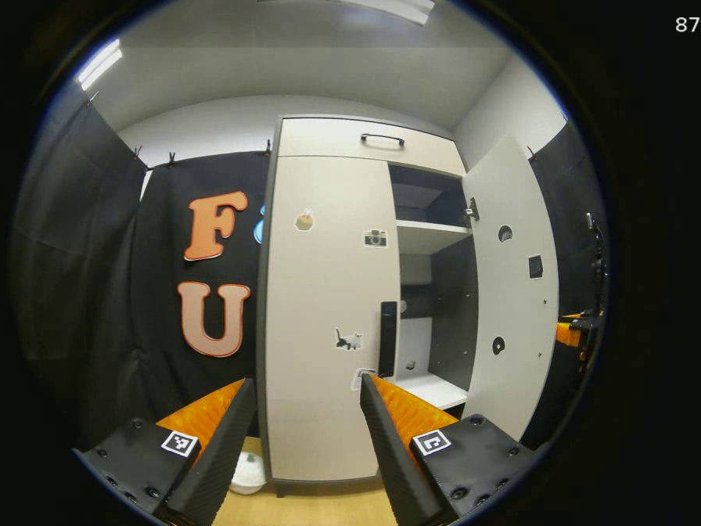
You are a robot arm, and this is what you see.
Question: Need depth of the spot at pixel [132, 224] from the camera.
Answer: 0.963 m

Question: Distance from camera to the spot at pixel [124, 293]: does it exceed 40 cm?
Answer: yes

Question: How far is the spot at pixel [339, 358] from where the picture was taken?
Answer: 0.456 m

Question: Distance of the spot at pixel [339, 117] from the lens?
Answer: 0.576 m

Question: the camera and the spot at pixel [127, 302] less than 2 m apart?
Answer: yes

